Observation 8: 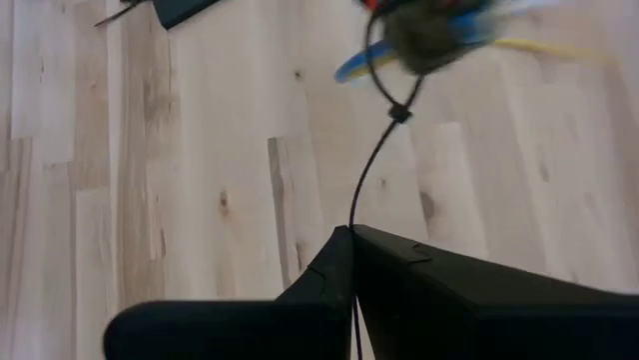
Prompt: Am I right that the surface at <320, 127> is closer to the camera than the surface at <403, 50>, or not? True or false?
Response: false

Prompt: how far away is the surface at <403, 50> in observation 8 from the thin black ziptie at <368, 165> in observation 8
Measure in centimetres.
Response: 20.9 cm

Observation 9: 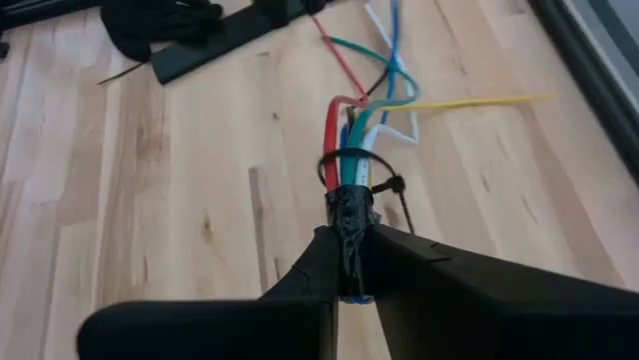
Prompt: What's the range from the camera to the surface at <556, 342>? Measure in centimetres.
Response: 3.8 cm

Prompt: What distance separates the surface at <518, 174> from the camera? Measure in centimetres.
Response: 31.3 cm

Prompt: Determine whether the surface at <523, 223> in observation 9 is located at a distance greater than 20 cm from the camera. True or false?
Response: true

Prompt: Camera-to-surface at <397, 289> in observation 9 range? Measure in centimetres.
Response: 7.7 cm

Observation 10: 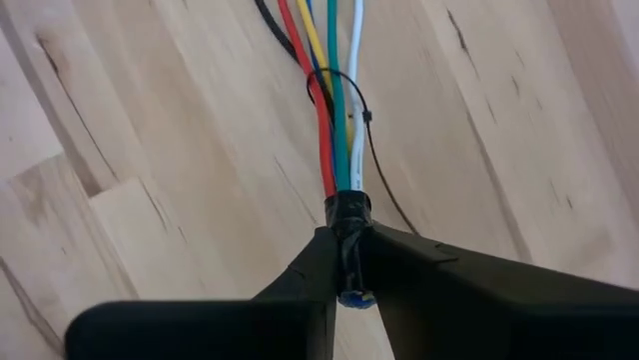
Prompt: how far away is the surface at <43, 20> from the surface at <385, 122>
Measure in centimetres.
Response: 20.3 cm

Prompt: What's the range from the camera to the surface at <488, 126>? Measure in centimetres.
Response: 17.8 cm

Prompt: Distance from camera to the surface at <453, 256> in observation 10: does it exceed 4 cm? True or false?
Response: true

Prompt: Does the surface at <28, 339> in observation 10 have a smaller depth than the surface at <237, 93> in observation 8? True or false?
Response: true

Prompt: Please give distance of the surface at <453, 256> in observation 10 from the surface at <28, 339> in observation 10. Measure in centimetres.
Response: 26.1 cm

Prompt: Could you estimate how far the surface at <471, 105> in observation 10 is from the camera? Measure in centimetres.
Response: 17.8 cm

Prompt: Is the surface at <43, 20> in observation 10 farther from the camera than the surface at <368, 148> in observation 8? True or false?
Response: false

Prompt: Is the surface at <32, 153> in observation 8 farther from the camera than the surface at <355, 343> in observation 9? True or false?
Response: true

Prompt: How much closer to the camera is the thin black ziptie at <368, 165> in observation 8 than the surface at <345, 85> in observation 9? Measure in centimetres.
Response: 8.4 cm

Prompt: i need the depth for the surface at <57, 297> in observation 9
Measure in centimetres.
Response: 33.4 cm

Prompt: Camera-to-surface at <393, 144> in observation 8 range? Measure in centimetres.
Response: 29.2 cm

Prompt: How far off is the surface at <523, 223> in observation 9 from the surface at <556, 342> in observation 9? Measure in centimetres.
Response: 30.5 cm

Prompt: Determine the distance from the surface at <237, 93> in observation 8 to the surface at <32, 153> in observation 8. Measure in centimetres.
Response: 25.5 cm

